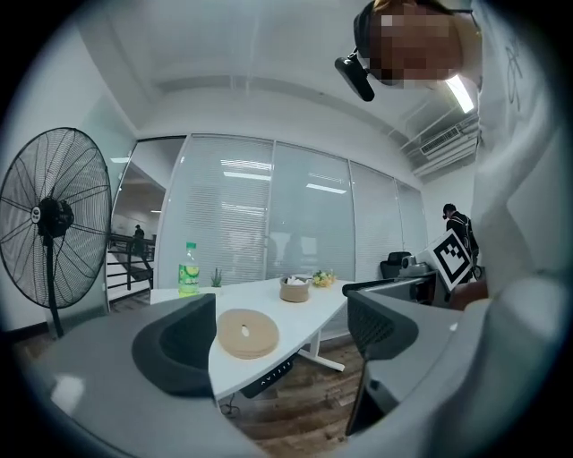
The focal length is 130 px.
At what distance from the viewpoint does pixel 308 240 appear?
1441 mm

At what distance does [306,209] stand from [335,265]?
2.354 feet

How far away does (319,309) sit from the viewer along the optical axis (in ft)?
1.61

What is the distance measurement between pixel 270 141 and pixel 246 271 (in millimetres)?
1547

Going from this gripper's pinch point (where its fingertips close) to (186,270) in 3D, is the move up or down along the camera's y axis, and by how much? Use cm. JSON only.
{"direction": "down", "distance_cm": 6.5}

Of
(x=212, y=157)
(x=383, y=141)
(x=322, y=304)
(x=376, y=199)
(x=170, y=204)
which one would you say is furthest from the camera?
(x=383, y=141)

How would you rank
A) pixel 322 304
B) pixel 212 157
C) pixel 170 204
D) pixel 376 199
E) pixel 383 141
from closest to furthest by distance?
pixel 322 304 < pixel 170 204 < pixel 212 157 < pixel 376 199 < pixel 383 141

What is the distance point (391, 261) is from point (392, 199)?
108.9 centimetres

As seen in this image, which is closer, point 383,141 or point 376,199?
point 376,199

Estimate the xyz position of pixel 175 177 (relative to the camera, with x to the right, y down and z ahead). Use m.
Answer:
(-1.224, -0.562, 1.188)

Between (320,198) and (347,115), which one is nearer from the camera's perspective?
(320,198)

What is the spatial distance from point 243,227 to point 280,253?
0.46 metres

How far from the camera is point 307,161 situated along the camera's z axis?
1.60 metres

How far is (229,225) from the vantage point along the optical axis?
127.3cm

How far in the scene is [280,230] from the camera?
54.55 inches

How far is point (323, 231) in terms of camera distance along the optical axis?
1.50 metres

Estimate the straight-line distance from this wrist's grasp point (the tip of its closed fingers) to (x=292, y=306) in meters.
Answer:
0.50

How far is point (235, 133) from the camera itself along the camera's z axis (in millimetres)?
1396

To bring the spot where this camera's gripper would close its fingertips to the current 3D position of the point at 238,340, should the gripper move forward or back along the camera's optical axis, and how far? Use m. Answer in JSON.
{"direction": "forward", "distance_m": 0.148}

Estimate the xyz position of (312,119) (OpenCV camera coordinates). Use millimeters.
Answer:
(400, -1704, 1750)

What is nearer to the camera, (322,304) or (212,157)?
(322,304)

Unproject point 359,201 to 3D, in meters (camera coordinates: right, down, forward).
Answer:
(1.002, -0.368, 1.704)

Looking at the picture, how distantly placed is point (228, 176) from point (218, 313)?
1.34 metres

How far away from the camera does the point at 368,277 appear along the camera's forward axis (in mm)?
1568

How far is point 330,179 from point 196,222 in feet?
5.37

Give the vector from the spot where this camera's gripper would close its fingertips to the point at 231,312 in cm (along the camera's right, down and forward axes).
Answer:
(-18.2, 21.5, 26.2)

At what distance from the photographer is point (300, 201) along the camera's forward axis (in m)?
1.49
